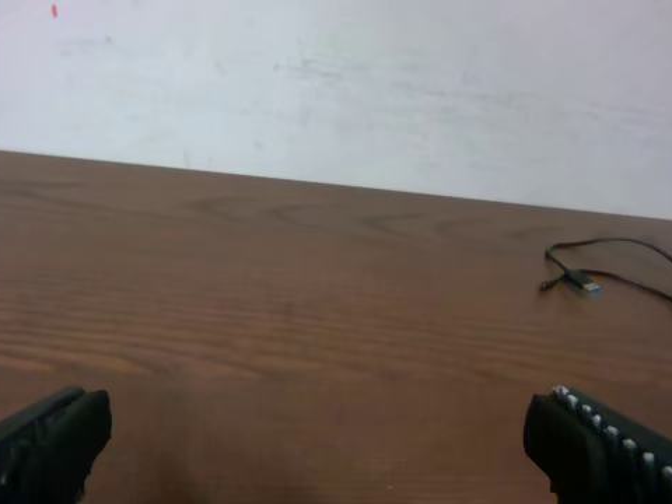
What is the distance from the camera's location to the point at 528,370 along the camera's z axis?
0.37 meters

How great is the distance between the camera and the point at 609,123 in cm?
60.8

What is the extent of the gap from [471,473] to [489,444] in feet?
0.10

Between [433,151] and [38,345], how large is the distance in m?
0.48

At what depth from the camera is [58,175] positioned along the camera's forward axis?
1.619 feet

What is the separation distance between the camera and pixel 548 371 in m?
0.37

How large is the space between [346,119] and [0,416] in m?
0.45

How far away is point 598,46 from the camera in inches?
21.81

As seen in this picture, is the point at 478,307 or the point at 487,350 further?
the point at 478,307

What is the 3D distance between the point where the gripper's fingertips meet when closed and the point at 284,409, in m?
0.21

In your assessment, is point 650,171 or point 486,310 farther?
point 650,171

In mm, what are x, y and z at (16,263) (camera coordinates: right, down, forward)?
(-261, 10, 359)

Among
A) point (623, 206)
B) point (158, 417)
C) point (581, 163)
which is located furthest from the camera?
point (623, 206)

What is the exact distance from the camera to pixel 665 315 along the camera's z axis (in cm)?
48.2

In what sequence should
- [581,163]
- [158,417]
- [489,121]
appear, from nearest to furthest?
[158,417], [489,121], [581,163]

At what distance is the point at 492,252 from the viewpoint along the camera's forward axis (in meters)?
0.53

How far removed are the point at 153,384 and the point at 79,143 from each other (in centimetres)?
36.3

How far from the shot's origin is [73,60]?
0.47 m

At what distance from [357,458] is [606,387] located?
0.741 ft

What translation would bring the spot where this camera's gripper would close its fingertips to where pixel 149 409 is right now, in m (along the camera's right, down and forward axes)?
(-0.110, 0.062, 0.177)

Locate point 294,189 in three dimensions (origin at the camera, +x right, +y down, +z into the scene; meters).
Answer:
(-0.052, -0.078, 0.567)

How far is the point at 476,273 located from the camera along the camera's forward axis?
480 mm

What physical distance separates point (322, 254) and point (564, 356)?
23.5 centimetres

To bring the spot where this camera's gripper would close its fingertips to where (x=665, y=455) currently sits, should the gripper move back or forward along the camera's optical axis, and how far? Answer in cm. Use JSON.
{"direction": "back", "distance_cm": 2.8}

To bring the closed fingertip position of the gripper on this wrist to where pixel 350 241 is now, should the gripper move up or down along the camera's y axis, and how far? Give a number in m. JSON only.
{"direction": "up", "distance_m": 0.045}

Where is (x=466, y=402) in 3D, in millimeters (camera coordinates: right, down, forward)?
(93, 107, 325)

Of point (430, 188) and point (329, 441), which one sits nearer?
point (329, 441)
